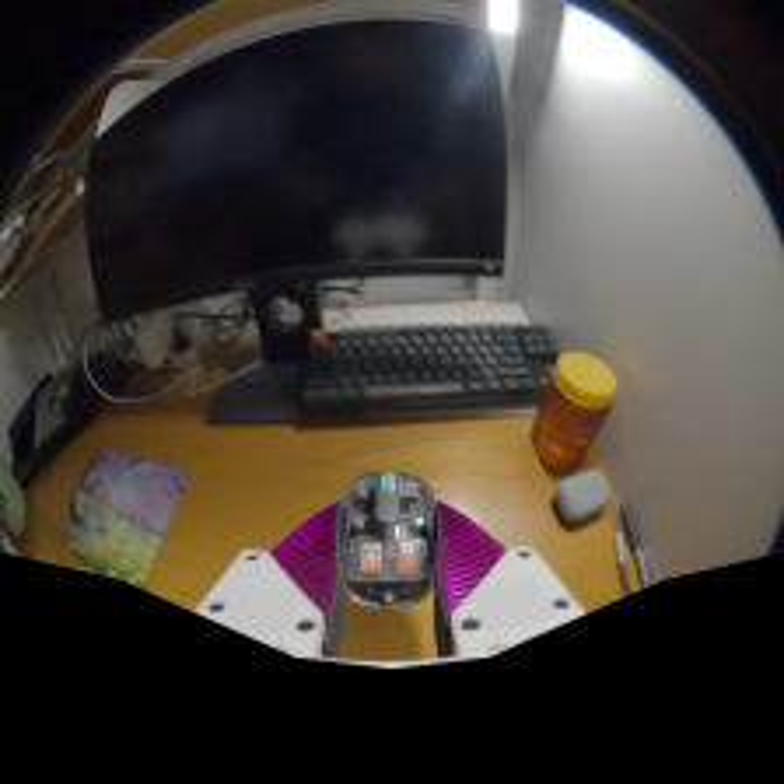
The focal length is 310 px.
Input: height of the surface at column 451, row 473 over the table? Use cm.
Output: 0
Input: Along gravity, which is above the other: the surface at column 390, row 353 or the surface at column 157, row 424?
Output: surface at column 390, row 353
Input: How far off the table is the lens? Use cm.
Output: 29
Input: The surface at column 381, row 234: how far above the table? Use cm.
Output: 22
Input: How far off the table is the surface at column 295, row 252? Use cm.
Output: 21
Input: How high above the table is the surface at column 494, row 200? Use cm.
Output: 26
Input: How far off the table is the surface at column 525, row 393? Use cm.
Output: 3
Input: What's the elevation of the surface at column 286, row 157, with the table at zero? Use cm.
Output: 32
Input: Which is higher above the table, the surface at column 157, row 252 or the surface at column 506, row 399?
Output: surface at column 157, row 252
